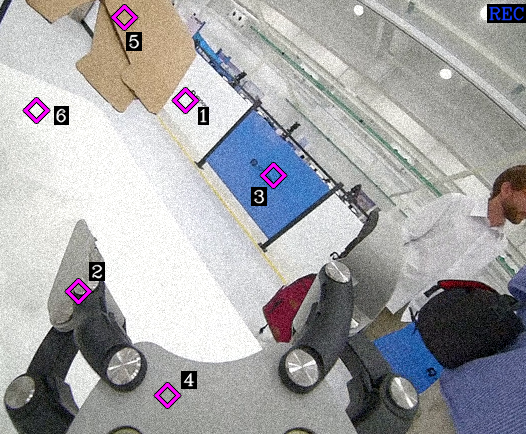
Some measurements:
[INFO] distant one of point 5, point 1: Point 1
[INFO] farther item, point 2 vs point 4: Point 2
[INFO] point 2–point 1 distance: 3576 mm
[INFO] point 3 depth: 2870 mm
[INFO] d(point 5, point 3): 2725 mm
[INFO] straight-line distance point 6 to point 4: 571 mm
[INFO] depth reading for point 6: 377 mm
